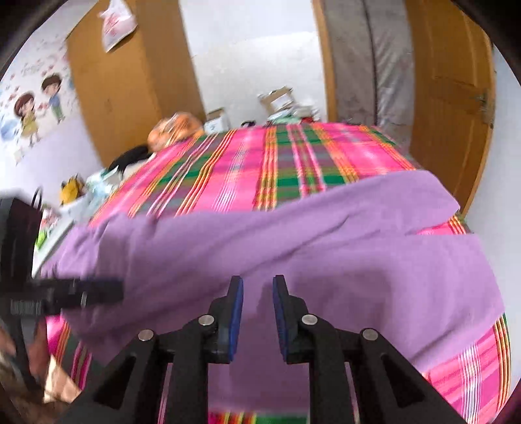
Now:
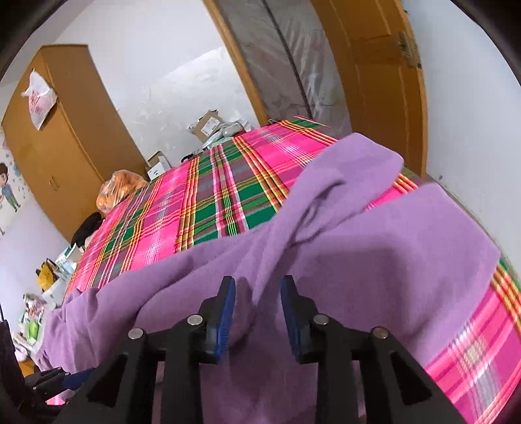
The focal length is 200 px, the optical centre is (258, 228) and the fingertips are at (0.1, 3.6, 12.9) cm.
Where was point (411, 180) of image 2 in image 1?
[459, 225]
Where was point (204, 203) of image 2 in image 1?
[285, 173]
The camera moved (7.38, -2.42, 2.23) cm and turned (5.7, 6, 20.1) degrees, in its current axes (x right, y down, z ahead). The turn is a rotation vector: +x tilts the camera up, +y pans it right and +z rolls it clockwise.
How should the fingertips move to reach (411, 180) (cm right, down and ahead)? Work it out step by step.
Same point in image 1: (459, 225)
Lens distortion: too large to triangulate
Depth by eye ~ 19.0 cm
Right of the camera ~ 19.1 cm
Down from the camera ~ -6.0 cm
From the fingertips = (right, down, depth) - fingertips = (19.1, -6.0, 19.0) - (0.1, 3.6, 12.9) = (19.0, -9.6, 6.1) cm
Between the fingers? no
